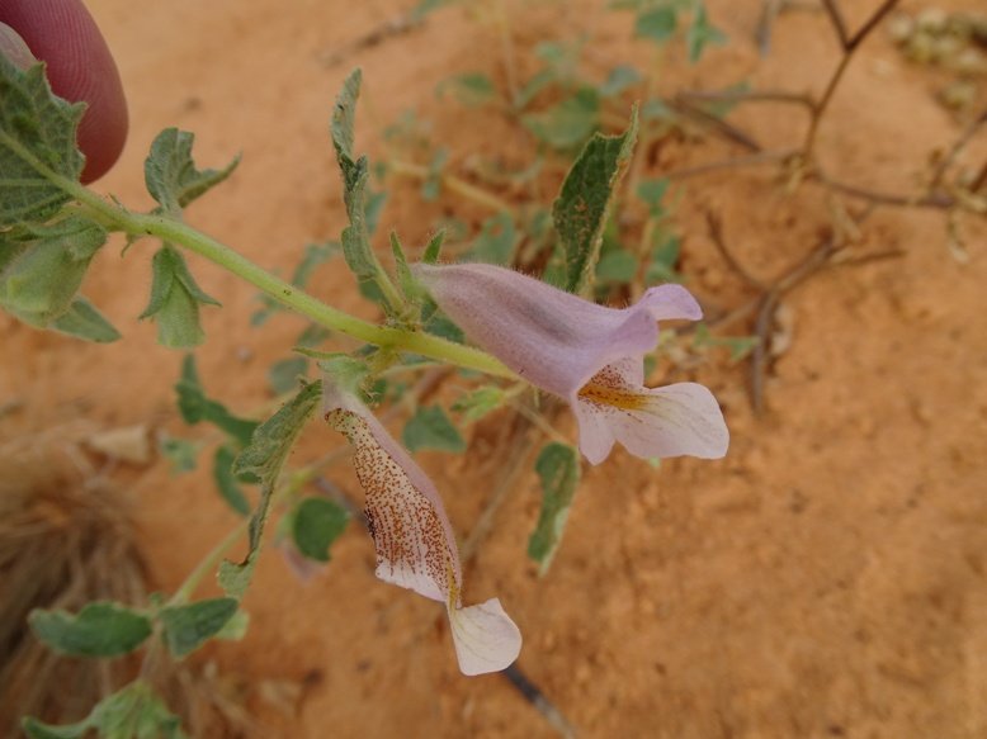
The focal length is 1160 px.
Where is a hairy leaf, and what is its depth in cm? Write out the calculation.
Pixel: (590, 202)
Edges: (566, 287), (634, 108)
Apparent size = sqrt((634 - 566)^2 + (287 - 108)^2) = 191 px
Actual size ≈ 2.5 cm
Depth = focal length * actual size / apparent size = 1160 * 2.5 / 191 = 15.2 cm
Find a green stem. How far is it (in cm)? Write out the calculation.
Pixel: (287, 289)
Edges: (55, 175), (515, 377)
Apparent size = sqrt((515 - 55)^2 + (377 - 175)^2) = 502 px
Actual size ≈ 6.3 cm
Depth = focal length * actual size / apparent size = 1160 * 6.3 / 502 = 14.6 cm
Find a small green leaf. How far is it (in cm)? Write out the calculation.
Pixel: (358, 195)
Edges: (343, 84), (391, 312)
Apparent size = sqrt((391 - 343)^2 + (312 - 84)^2) = 233 px
Actual size ≈ 2.9 cm
Depth = focal length * actual size / apparent size = 1160 * 2.9 / 233 = 14.4 cm
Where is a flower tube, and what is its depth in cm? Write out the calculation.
Pixel: (585, 358)
Edges: (418, 264), (727, 441)
Apparent size = sqrt((727 - 418)^2 + (441 - 264)^2) = 356 px
Actual size ≈ 4.2 cm
Depth = focal length * actual size / apparent size = 1160 * 4.2 / 356 = 13.7 cm
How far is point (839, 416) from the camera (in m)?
0.212
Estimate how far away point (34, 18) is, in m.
0.194
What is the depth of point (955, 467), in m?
0.200
